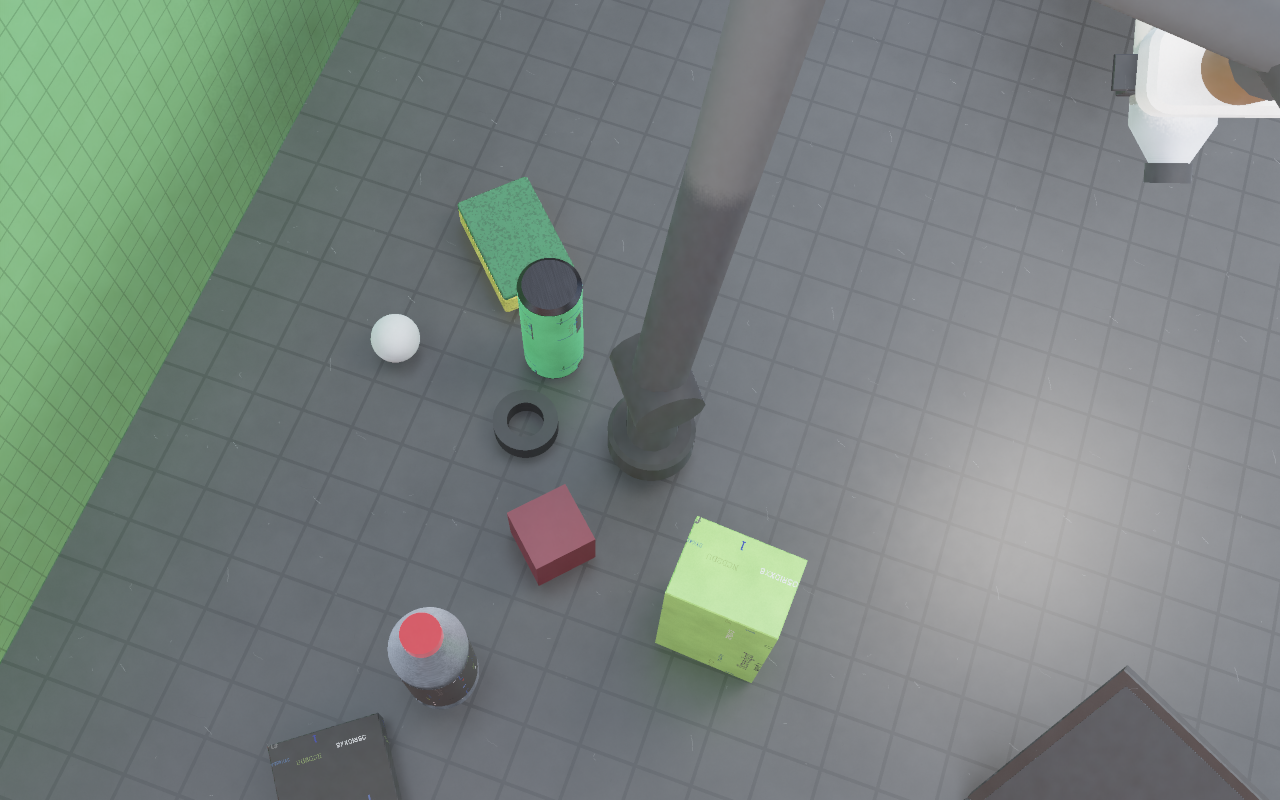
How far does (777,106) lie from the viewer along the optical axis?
0.67 meters

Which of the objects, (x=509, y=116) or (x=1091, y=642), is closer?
(x=1091, y=642)

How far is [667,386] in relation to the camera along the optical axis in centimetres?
97.9

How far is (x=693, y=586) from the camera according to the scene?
926mm

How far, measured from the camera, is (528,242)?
1.18 m

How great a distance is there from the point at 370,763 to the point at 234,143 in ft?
2.91

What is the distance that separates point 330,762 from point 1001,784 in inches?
20.34

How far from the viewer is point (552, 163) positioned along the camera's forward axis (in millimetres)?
1252

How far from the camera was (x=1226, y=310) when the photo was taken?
3.984 ft

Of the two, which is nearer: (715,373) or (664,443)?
(664,443)

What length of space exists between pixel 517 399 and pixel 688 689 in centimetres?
28.7

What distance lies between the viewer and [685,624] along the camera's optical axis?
0.98 m

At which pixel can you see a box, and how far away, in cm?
(728, 599), 92.3 cm

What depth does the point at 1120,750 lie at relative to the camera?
0.94 m

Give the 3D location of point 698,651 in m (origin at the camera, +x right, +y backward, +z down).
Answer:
(0.047, -1.044, 0.201)

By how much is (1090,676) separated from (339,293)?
2.401 ft

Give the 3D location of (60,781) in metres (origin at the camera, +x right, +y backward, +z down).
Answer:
(-0.453, -1.023, 0.298)

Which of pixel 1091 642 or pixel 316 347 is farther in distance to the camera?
pixel 316 347
